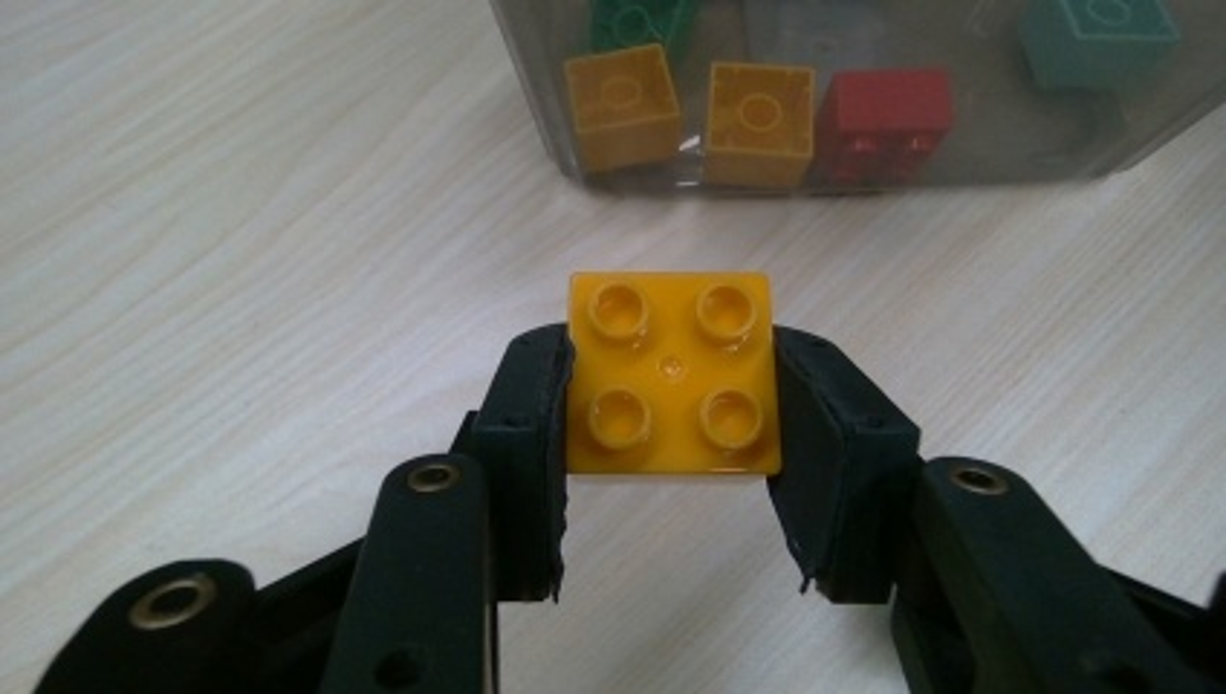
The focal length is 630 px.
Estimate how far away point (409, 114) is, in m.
0.235
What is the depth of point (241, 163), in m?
0.232
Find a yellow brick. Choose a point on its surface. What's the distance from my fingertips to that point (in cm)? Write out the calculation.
Where the fingertips would meet: pixel (666, 389), depth ~ 11.4 cm
Yellow brick: pixel (669, 394), depth ~ 9.5 cm
Forward = object depth - fingertip depth = 9.5 - 11.4 = -1.9 cm
Right of the fingertips ~ -0.1 cm
Down from the fingertips ~ 0.0 cm
Total distance = sqrt(forward**2 + right**2 + down**2) = sqrt((-1.9)**2 + (-0.1)**2 + 0.0**2) = 1.9 cm
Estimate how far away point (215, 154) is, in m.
0.234
